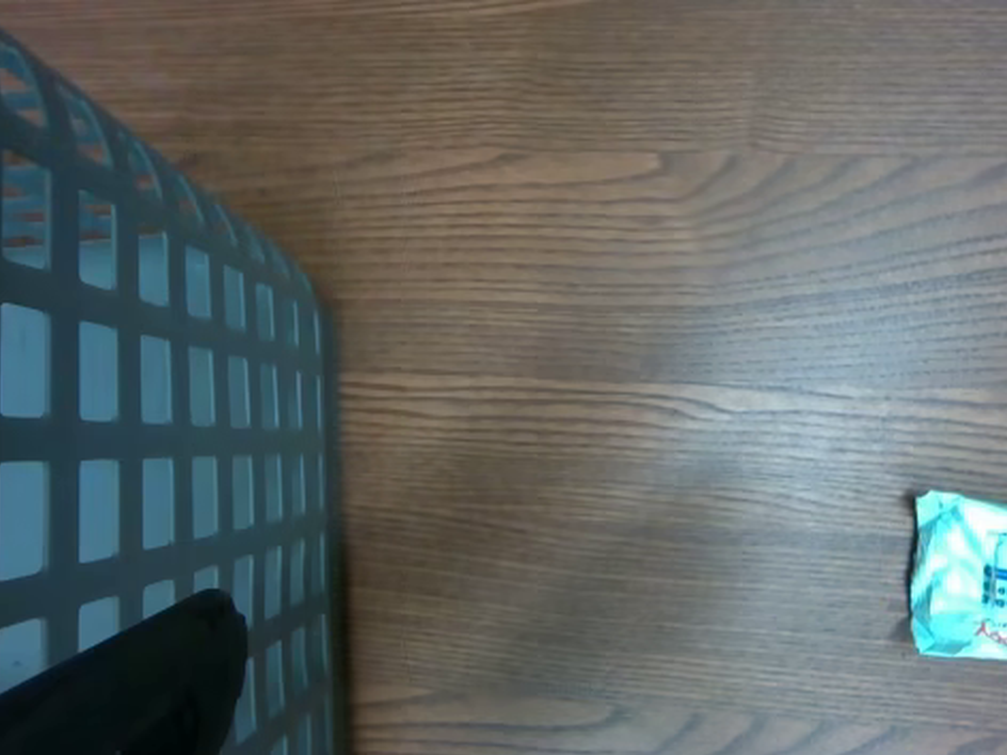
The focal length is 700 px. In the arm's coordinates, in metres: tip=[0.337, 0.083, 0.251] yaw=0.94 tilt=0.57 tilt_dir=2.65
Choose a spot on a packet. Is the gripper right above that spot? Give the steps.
Packet: at (997, 551)
Going straight down, the gripper lands at: (651, 507)
Error right in the image: about 0.157 m
Error up in the image: about -0.015 m
Image right, in the arm's axes = (cos(yaw), sin(yaw)) = (cos(0.94), sin(0.94)) = (0.590, 0.808)
Image up, in the arm's axes = (-sin(yaw), cos(yaw)) = (-0.808, 0.590)
Move = error right * image right + error up * image up = 0.157 * (0.590, 0.808) + (-0.015) * (-0.808, 0.590) = (0.105, 0.118) m
Target = tip + move = (0.337, 0.083) + (0.105, 0.118) = (0.442, 0.201) m
Distance to move = sqrt(0.105^2 + 0.118^2) = 0.158 m
Lined up (within 0.02 m)? 0.158 >= 0.02, so no
